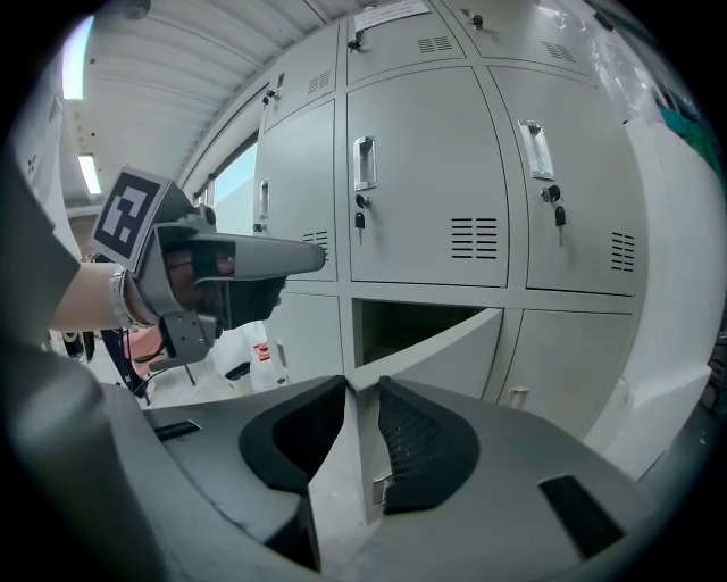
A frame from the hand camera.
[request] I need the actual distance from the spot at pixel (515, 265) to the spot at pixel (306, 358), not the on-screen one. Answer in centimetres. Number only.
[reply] 48.2
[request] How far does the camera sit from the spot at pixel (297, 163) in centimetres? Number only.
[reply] 32.6
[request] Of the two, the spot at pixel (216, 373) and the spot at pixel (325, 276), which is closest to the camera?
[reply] spot at pixel (325, 276)
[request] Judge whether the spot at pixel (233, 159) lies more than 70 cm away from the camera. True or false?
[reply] true
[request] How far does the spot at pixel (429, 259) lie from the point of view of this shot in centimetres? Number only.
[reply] 25.2
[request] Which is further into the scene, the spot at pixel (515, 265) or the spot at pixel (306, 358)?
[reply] spot at pixel (306, 358)
